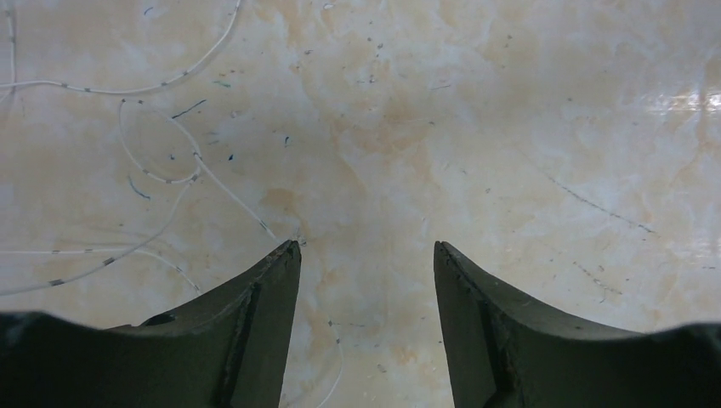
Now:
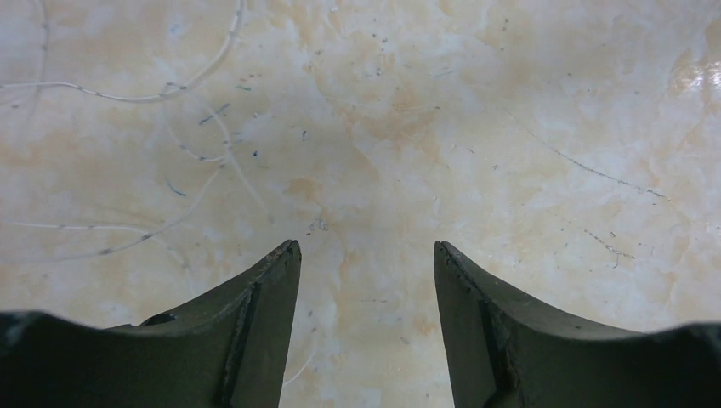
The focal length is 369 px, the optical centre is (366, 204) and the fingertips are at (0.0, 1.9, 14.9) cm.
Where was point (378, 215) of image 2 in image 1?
[361, 233]
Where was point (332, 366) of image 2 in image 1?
[301, 393]
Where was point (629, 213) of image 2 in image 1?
[619, 248]
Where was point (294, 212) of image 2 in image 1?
[270, 224]
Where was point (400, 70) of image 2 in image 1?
[394, 79]
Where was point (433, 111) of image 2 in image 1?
[426, 126]
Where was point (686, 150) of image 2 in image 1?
[679, 186]
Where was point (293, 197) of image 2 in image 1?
[270, 208]
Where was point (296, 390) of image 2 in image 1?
out of view
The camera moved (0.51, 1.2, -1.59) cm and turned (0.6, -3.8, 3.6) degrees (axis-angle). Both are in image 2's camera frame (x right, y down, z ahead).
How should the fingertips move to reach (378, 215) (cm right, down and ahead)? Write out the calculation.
Match in image 1: (361, 233)
Lens distortion: small
Without the rotation = (361, 233) rotated by (-0.6, 3.8, -3.6) degrees = (387, 236)
Disparity in y = 236 − 215 = 21 px
Pixels from centre = 236 − 204 = 32 px
Depth = (focal length × move down − pixels from centre × move ahead) ÷ disparity = (369 × 1.2 − 32 × (-1.59)) ÷ 21 = (442.8 − (-50.88)) ÷ 21 = 493.68 ÷ 21 = 23.5 cm
Right of the camera = (x − centre x) × depth ÷ focal length = (378 − 366) × 23.5 ÷ 369 = 0.8 cm
Down from the camera = (y − centre y) × depth ÷ focal length = (215 − 204) × 23.5 ÷ 369 = 0.7 cm
From the fingertips = (right, down, depth) − fingertips = (0.8, 0.7, 23.5) − (0.0, 1.9, 14.9) = (0.8, -1.2, 8.6) cm
Is that point where the fingertips would close? no
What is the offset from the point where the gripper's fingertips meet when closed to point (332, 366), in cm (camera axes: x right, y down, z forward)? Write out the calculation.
Match in image 1: (301, 393)
Lens distortion: small
Without the rotation = (301, 393) rotated by (-0.6, 3.8, -3.6) degrees = (338, 399)
Disparity in y = 399 − 366 = 33 px
Pixels from centre = 399 − 204 = 195 px
Depth = (focal length × move down − pixels from centre × move ahead) ÷ disparity = (369 × 1.2 − 195 × (-1.59)) ÷ 33 = (442.8 − (-310.05)) ÷ 33 = 752.85 ÷ 33 = 22.8 cm
Right of the camera = (x − centre x) × depth ÷ focal length = (332 − 366) × 22.8 ÷ 369 = -2.1 cm
Down from the camera = (y − centre y) × depth ÷ focal length = (366 − 204) × 22.8 ÷ 369 = 10.0 cm
From the fingertips = (right, down, depth) − fingertips = (-2.1, 10.0, 22.8) − (0.0, 1.9, 14.9) = (-2.1, 8.1, 7.9) cm
Is that point where the fingertips would close? no
